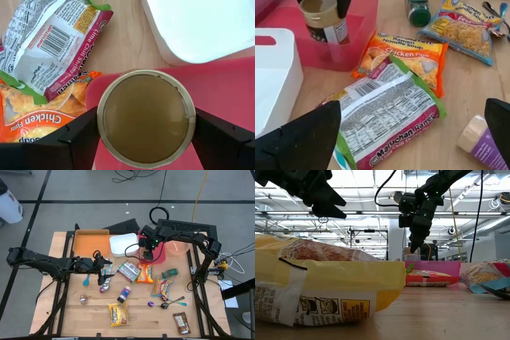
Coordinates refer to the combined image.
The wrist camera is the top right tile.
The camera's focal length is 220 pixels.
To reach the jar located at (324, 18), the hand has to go left.
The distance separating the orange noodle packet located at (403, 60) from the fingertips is 0.228 m.
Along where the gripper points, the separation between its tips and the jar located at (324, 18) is 0.202 m.
